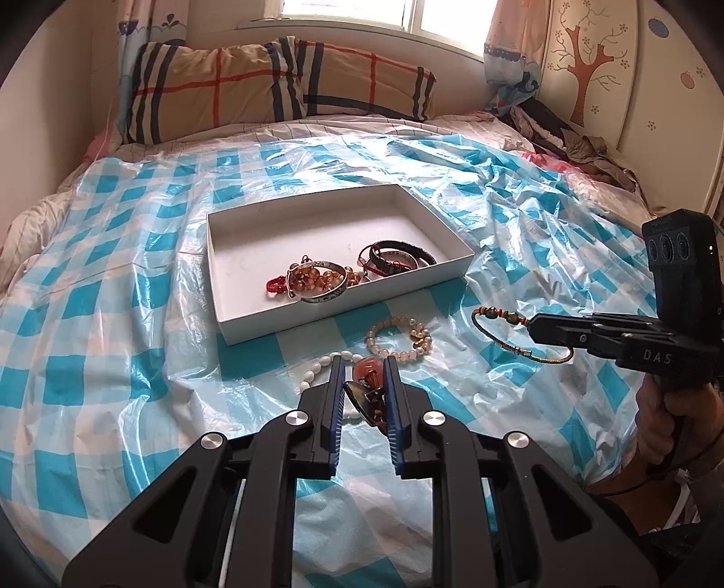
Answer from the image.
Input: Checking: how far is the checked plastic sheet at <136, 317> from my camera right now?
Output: 8.8 in.
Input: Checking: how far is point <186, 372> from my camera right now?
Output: 7.5 in.
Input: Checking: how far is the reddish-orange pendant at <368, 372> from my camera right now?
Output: 5.1 in.
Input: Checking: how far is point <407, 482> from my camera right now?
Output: 5.7 in.
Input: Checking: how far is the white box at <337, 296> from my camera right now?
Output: 9.3 in.
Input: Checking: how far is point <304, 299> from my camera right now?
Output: 9.1 in.
